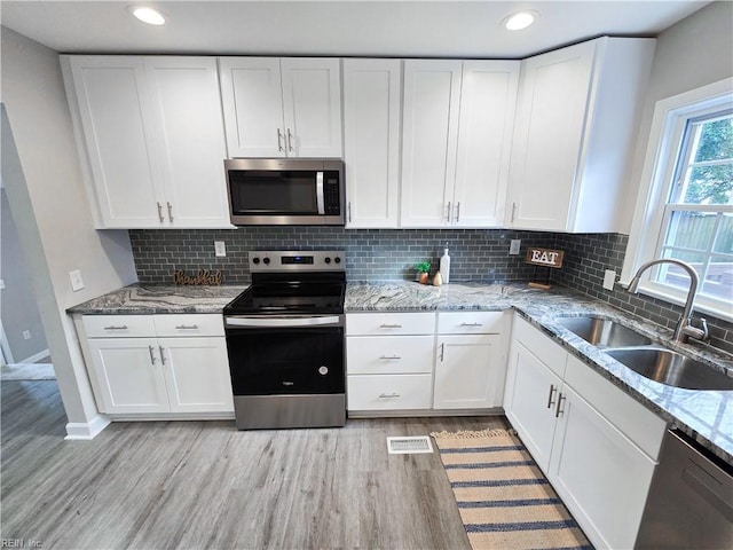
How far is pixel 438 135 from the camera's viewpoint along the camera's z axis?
79.0 inches

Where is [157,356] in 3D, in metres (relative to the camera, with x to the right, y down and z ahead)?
(-1.44, 0.57, 2.00)

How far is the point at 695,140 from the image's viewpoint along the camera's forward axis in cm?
150

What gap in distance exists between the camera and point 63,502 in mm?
1618

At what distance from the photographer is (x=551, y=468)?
62.8 inches

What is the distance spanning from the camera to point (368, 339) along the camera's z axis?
2.01 meters

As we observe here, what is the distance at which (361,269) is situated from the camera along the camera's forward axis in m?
2.48

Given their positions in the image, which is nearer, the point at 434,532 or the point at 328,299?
the point at 434,532

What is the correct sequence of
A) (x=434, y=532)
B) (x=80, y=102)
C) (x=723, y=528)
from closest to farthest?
(x=723, y=528)
(x=434, y=532)
(x=80, y=102)

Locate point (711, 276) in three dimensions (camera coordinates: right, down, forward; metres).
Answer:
(1.71, 0.01, 1.43)

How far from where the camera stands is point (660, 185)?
1624mm

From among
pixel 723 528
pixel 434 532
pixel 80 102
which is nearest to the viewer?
pixel 723 528

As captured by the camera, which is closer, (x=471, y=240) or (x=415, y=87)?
(x=415, y=87)

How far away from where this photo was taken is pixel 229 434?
2.08 metres

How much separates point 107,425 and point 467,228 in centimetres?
313

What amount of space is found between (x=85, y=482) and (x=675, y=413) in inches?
114

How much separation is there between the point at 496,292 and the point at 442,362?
68 cm

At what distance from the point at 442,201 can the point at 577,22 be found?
1.13m

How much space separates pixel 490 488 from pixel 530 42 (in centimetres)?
262

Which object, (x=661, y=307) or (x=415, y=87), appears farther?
(x=415, y=87)

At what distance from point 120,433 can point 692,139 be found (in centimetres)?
398

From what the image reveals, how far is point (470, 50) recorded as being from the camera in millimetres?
1829

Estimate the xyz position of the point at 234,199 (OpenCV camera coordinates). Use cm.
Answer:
(-89, -51, 196)
